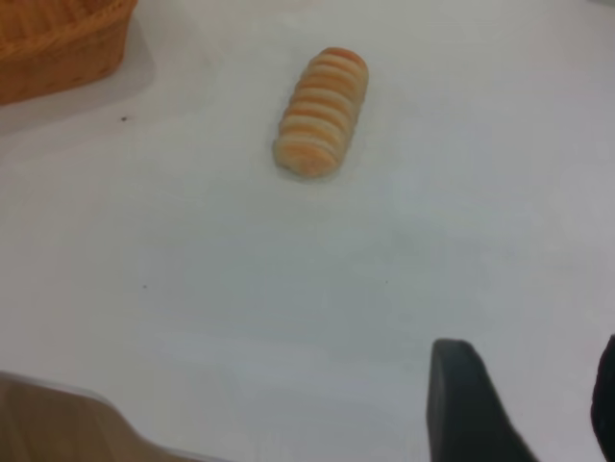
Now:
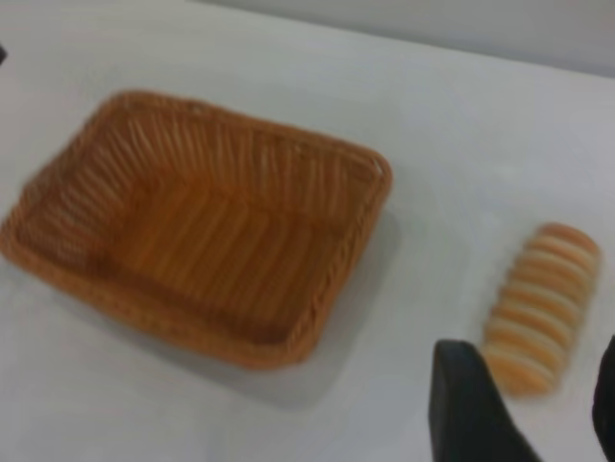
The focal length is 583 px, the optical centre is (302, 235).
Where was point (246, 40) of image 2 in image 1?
out of view
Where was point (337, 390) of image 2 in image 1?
[153, 190]
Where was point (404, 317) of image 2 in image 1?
[210, 130]
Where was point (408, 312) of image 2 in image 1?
[214, 126]
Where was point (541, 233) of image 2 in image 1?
[322, 54]
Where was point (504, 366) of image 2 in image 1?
[298, 148]
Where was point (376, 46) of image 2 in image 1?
out of view
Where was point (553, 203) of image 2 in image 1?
[328, 42]
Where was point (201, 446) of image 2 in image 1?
[14, 249]
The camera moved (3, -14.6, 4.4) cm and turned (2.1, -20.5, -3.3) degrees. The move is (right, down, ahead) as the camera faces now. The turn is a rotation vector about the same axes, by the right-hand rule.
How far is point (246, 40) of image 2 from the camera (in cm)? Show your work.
Match in image 1: out of view, so can't triangulate
Estimated depth ≈ 73.6 cm
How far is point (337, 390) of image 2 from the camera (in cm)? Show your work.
Match in image 1: (153, 190)
Lens distortion: small
Without the rotation = (153, 190) rotated by (-2.1, 20.5, 3.3) degrees = (367, 210)
Shift in y = 210 - 390 = -180 px
Pixels from centre = 210 - 235 = -25 px
Depth = (focal length × move down - pixels from centre × move ahead) / shift = (583 × (-14.6) - (-25) × 4.4) / (-180) = (-8511.8 - (-110)) / (-180) = -8401.8 / (-180) = 46.7 cm
